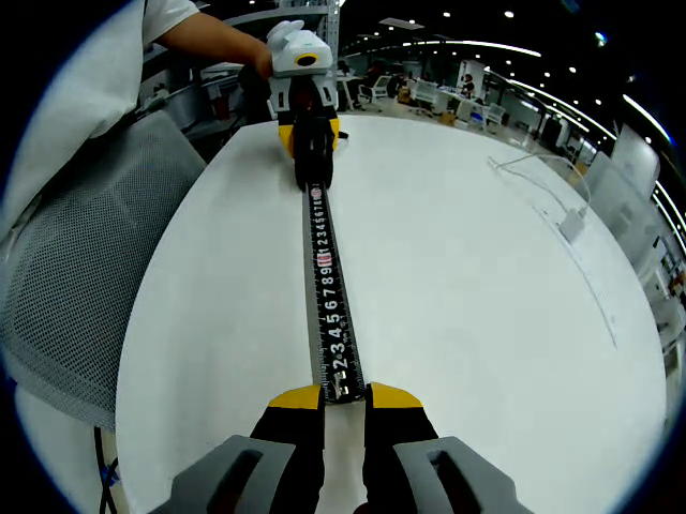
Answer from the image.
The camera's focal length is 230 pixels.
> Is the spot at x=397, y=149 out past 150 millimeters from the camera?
Yes
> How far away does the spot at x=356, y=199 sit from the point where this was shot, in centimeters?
Looks like 24.0 centimeters.
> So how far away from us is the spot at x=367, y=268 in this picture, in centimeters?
It's roughly 18.3 centimeters from the lens.
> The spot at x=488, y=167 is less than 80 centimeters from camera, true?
Yes
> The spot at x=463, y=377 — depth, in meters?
0.131 meters or so.
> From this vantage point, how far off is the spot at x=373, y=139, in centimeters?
Roughly 36.4 centimeters.
